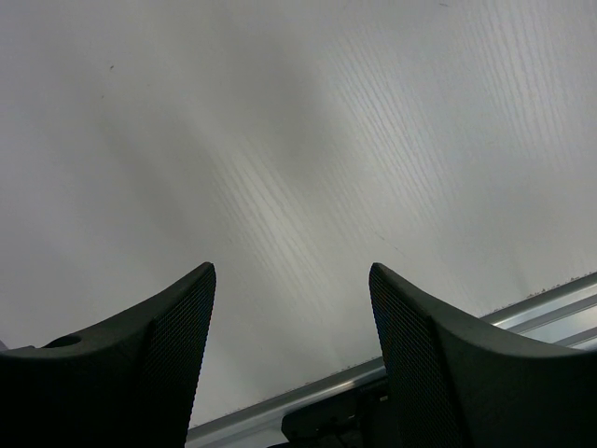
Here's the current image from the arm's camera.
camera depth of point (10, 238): 28.5 cm
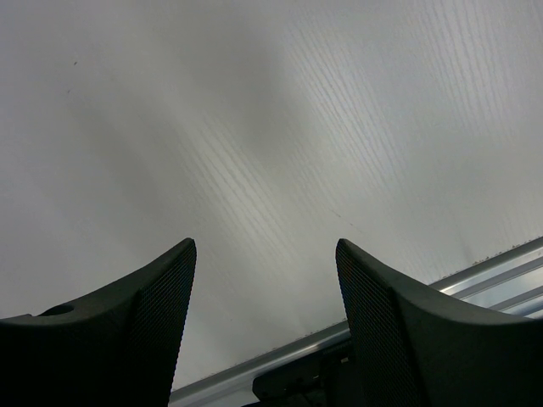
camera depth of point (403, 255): 27.8 cm
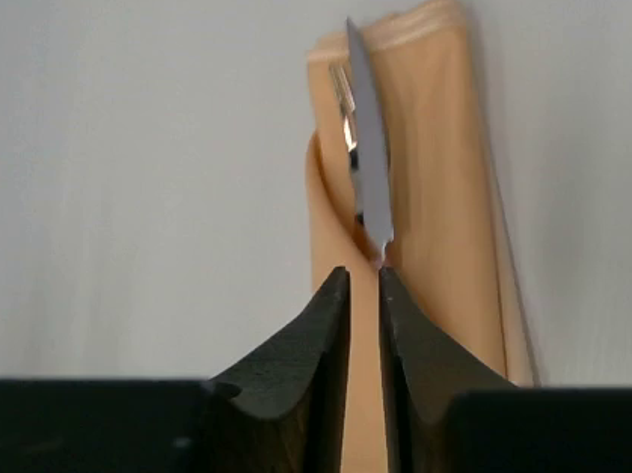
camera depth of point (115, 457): 3.3 cm
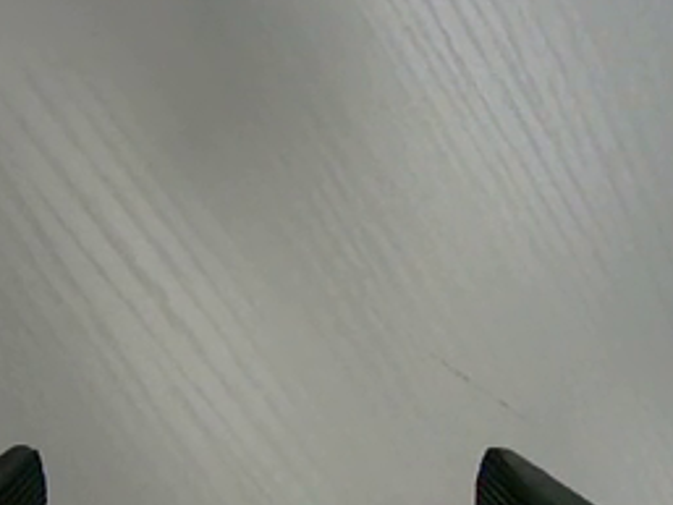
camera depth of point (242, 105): 23.6 cm
